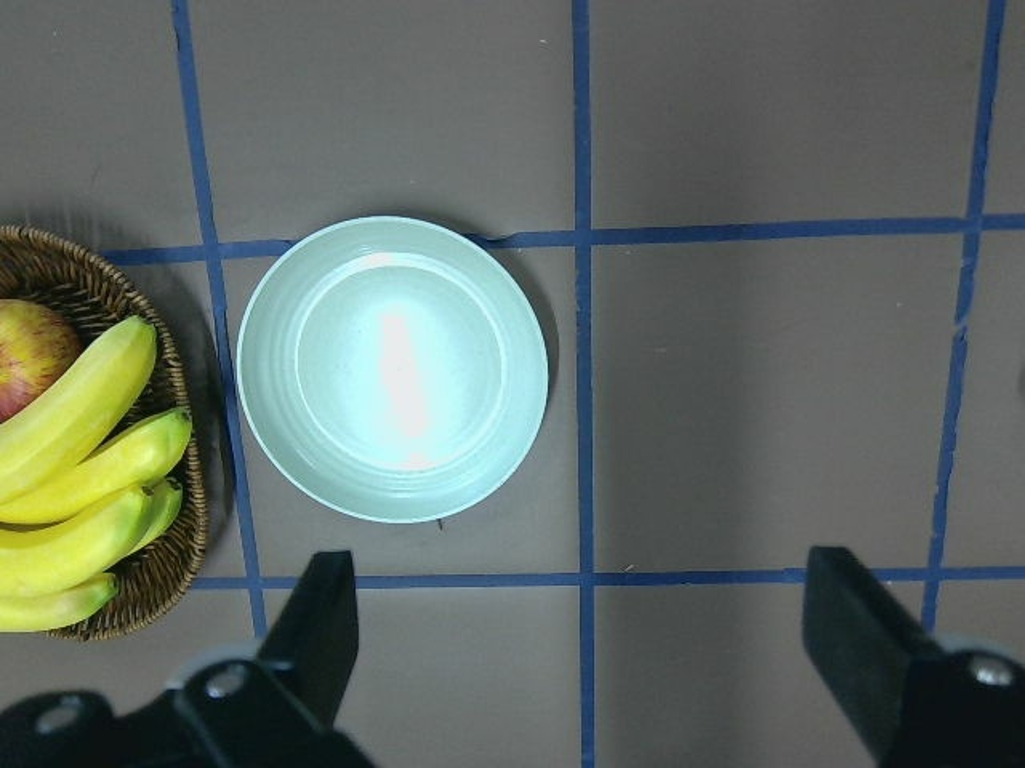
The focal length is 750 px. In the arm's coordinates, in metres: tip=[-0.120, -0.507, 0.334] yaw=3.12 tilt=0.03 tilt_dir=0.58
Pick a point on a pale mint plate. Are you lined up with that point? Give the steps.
Pale mint plate: pixel (393, 364)
Spot straight below the gripper: (567, 328)
Error right in the picture ≈ -0.113 m
Error up in the picture ≈ -0.020 m
Picture right, in the arm's axes = (cos(yaw), sin(yaw)) = (cos(3.12), sin(3.12)) = (-1.000, 0.022)
Picture up, in the arm's axes = (-sin(yaw), cos(yaw)) = (-0.022, -1.000)
Move = error right × picture right + error up × picture up = -0.113 × (-1.000, 0.022) + (-0.020) × (-0.022, -1.000) = (0.113, 0.018) m
New position = tip + move = (-0.120, -0.507) + (0.113, 0.018) = (-0.007, -0.489) m
Distance to move = √(0.113² + 0.018²) = 0.114 m
Lined up (within 0.02 m)? 0.114 ≥ 0.02, so no
